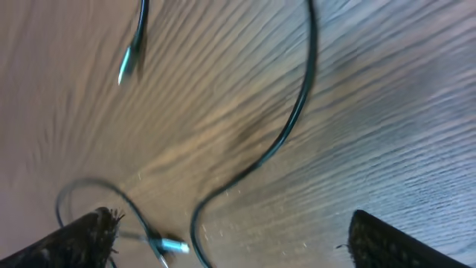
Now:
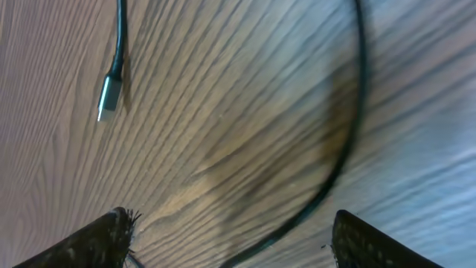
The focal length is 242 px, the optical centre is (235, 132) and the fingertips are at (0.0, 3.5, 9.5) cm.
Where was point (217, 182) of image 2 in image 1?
[206, 139]
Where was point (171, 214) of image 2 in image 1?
[165, 163]
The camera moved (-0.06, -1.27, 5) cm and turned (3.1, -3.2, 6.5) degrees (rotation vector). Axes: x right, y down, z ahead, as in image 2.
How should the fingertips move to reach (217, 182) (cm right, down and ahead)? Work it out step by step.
In image 1: (206, 139)
Lens distortion: small
Without the rotation = (206, 139) rotated by (-3.1, 3.2, -6.5) degrees = (221, 155)
Shift in y = 155 - 182 = -27 px
Pixels from centre = 155 - 132 = 23 px
Depth = (focal length * move down - pixels from centre * move ahead) / shift = (242 * (-1.27) - 23 * 5) / (-27) = (-307.34 - 115) / (-27) = -422.34 / (-27) = 15.6 cm
Right of the camera = (x - centre x) * depth / focal length = (217 - 235) * 15.6 / 242 = -1.2 cm
Down from the camera = (y - centre y) * depth / focal length = (182 - 132) * 15.6 / 242 = 3.2 cm
Offset = (right, down, depth) - fingertips = (-1.2, 3.2, 15.6) - (0.0, 3.5, 9.5) = (-1.2, -0.3, 6.1) cm
Would closing now pinch that exact spot? no
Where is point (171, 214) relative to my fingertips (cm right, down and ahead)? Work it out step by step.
In image 1: (165, 163)
Lens distortion: small
Without the rotation = (165, 163) rotated by (-3.1, 3.2, -6.5) degrees = (183, 183)
Shift in y = 183 - 214 = -31 px
Pixels from centre = 183 - 132 = 51 px
Depth = (focal length * move down - pixels from centre * move ahead) / shift = (242 * (-1.27) - 51 * 5) / (-31) = (-307.34 - 255) / (-31) = -562.34 / (-31) = 18.1 cm
Right of the camera = (x - centre x) * depth / focal length = (171 - 235) * 18.1 / 242 = -4.8 cm
Down from the camera = (y - centre y) * depth / focal length = (214 - 132) * 18.1 / 242 = 6.1 cm
Offset = (right, down, depth) - fingertips = (-4.8, 6.1, 18.1) - (0.0, 3.5, 9.5) = (-4.8, 2.6, 8.6) cm
Would closing now pinch that exact spot? no
